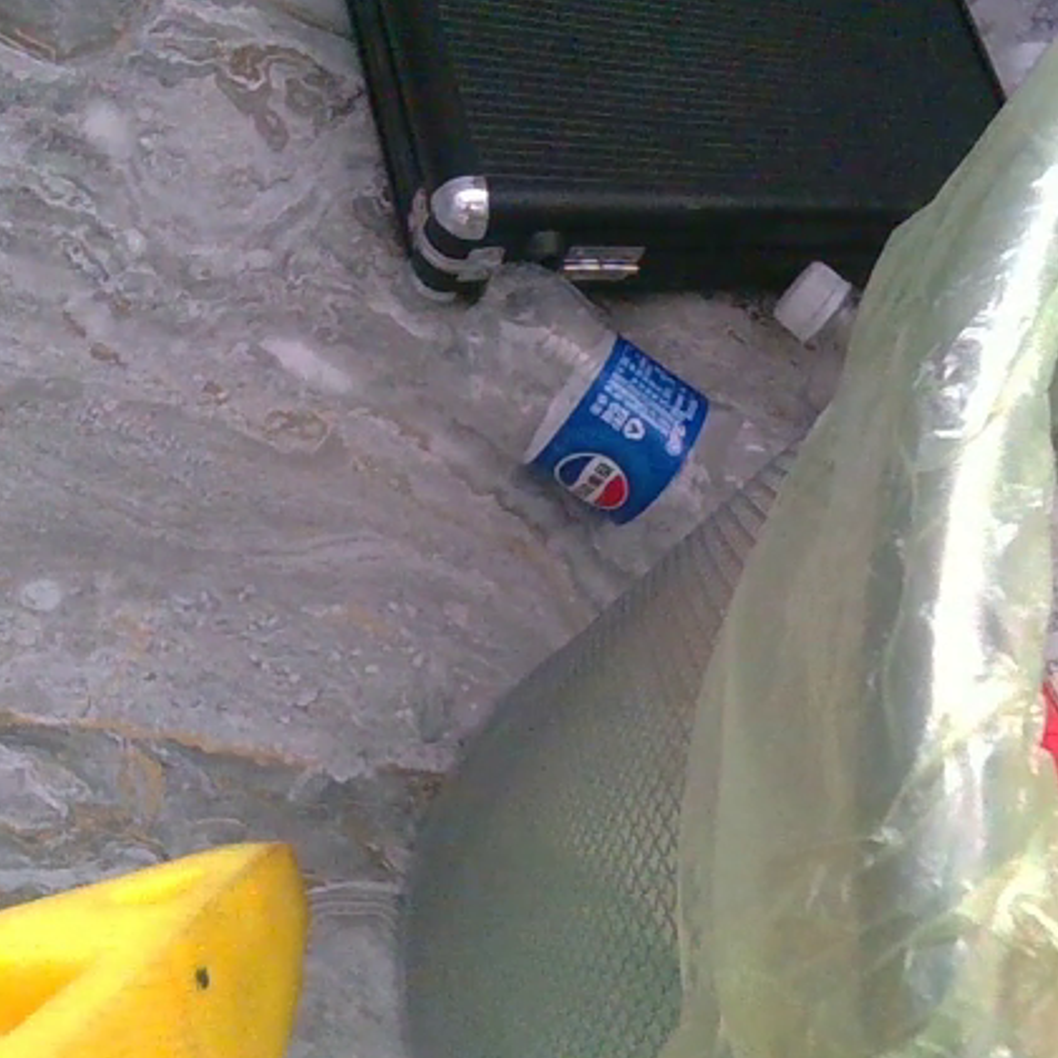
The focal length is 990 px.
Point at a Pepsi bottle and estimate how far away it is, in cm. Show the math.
Pixel: (615, 419)
Endpoints: (548, 477), (644, 354)
Size in the image = √((644 - 548)² + (477 - 354)²) = 156 px
Actual size ≈ 5.4 cm
Distance from the camera = focal length · actual size / size in the image = 990 · 5.4 / 156 = 34.3 cm
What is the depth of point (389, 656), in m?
0.33
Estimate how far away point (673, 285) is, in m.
0.41
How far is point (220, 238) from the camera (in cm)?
35.2
